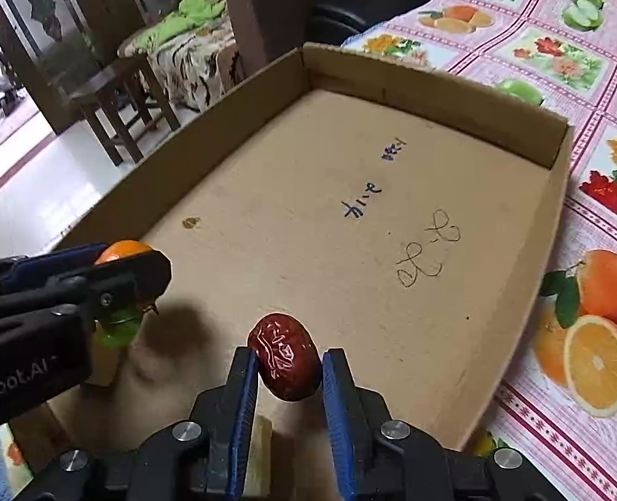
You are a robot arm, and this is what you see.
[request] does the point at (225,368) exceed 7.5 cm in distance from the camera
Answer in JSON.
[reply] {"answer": true}
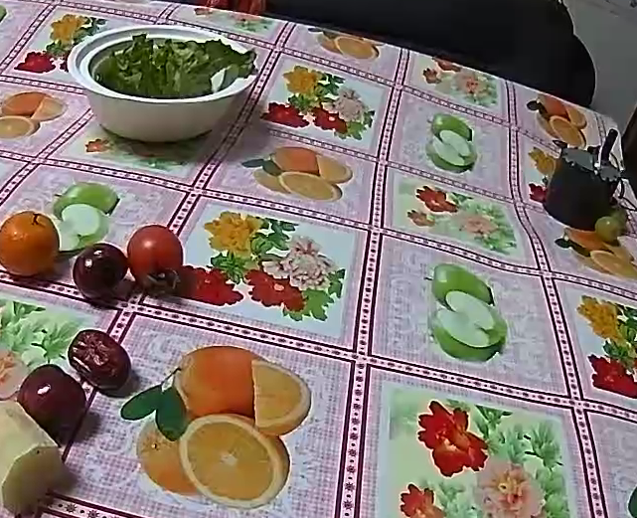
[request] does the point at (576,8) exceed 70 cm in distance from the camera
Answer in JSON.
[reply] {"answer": true}
